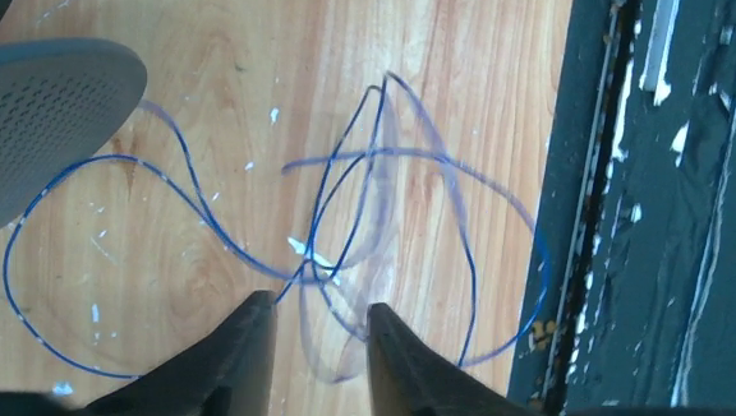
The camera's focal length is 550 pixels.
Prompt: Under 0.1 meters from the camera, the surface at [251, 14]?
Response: No

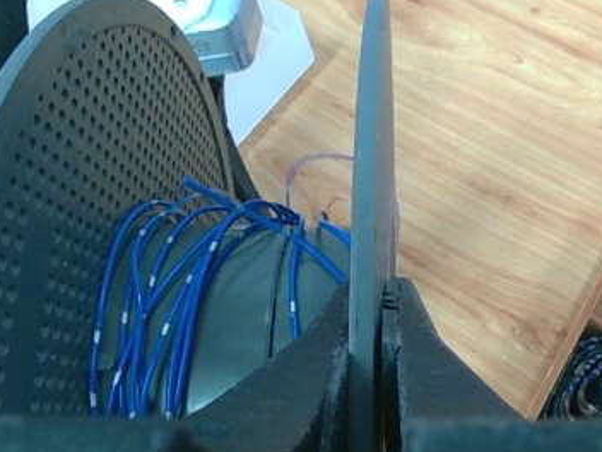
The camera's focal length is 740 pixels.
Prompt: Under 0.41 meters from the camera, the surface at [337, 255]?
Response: Yes

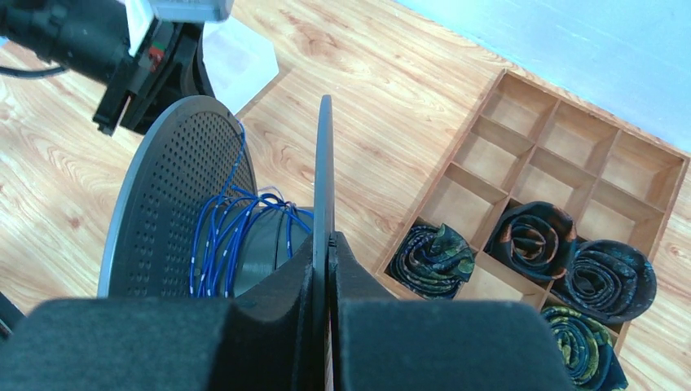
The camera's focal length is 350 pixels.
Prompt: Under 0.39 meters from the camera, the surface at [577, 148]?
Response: No

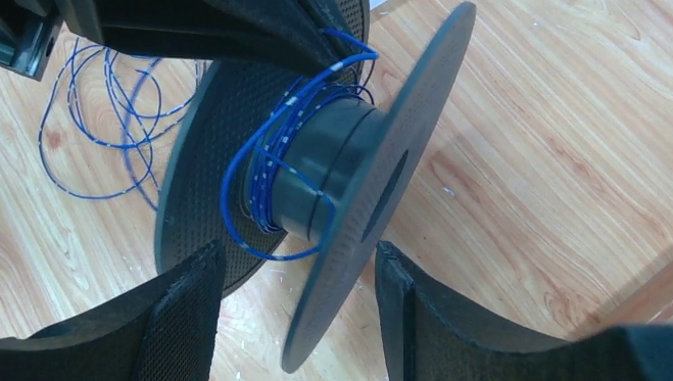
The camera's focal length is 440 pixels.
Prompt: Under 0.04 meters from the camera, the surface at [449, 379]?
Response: No

